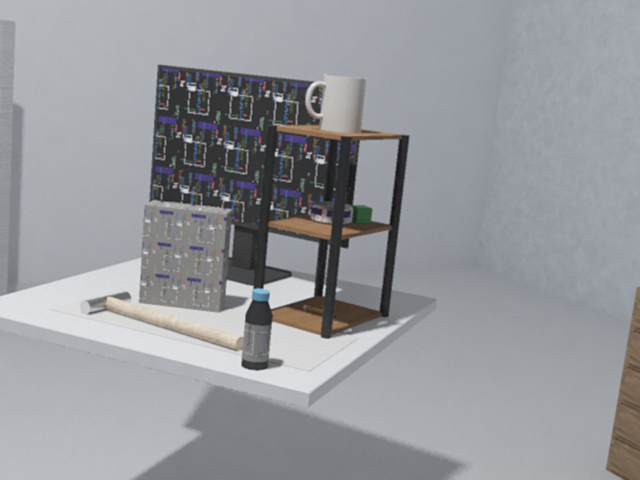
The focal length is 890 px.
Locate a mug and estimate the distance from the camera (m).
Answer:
(339, 103), 1.697 m

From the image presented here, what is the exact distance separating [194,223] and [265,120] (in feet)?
1.31

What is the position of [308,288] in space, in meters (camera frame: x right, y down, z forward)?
(-0.027, 0.112, 2.062)

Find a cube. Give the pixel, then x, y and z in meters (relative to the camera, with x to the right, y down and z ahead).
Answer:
(361,214), at (0.084, -0.052, 1.818)

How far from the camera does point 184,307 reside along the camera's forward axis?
1792mm

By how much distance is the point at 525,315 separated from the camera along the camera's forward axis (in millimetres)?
4819

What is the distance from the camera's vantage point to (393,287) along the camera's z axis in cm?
515.4

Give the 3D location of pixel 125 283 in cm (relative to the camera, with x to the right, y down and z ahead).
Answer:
(-42.3, 9.5, 194.7)

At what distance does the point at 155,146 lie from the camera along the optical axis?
7.307 feet

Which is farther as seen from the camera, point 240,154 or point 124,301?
point 240,154

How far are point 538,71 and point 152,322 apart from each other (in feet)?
14.11

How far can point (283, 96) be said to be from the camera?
2021 millimetres

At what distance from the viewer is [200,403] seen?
10.365 ft

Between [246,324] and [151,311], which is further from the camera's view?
[151,311]

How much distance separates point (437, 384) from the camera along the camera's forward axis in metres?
3.60

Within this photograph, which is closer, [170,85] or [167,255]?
[167,255]

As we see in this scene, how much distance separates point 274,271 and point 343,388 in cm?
140.2

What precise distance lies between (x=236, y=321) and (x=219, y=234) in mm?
174

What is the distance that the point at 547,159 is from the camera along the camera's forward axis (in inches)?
212.59
